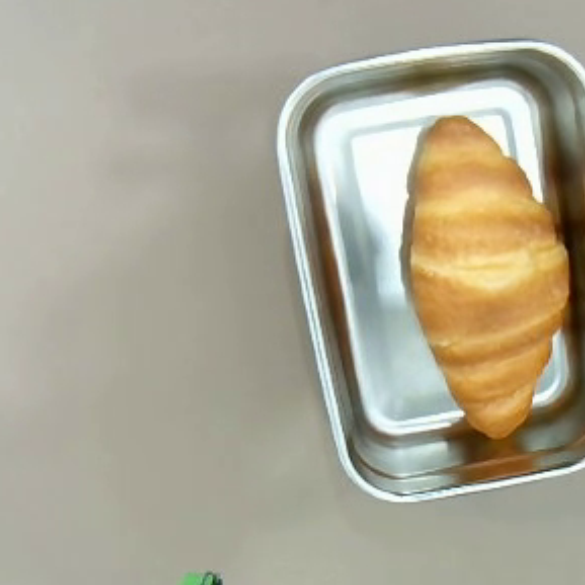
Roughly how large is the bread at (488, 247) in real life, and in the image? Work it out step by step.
Actual size: about 13.6 cm
Edges: (488, 136), (488, 436)
Size in pixels = 436 - 136 = 300 px
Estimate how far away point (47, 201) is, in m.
0.316
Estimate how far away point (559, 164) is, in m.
0.312
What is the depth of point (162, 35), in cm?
29.5
